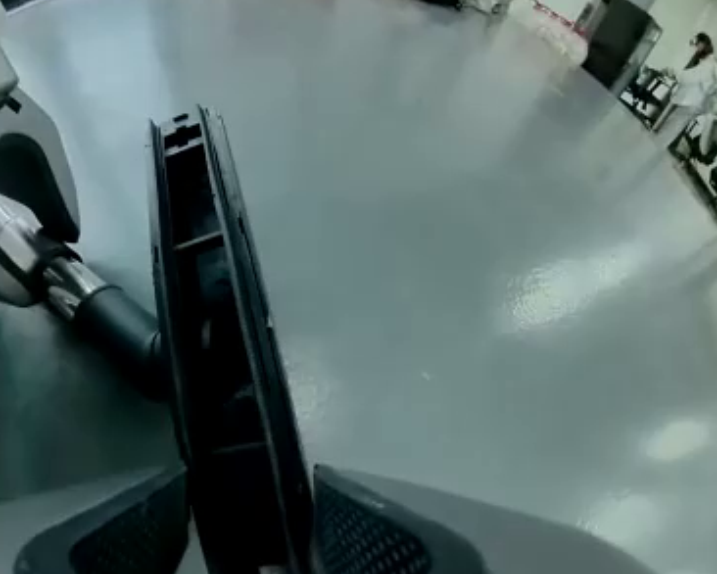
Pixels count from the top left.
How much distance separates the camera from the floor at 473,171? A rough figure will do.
approx. 344mm
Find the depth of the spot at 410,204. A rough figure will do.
approx. 278mm
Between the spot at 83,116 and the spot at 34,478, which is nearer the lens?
the spot at 34,478
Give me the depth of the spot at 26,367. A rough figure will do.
approx. 112mm
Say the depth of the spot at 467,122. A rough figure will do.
approx. 413mm
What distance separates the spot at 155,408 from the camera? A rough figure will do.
approx. 135mm
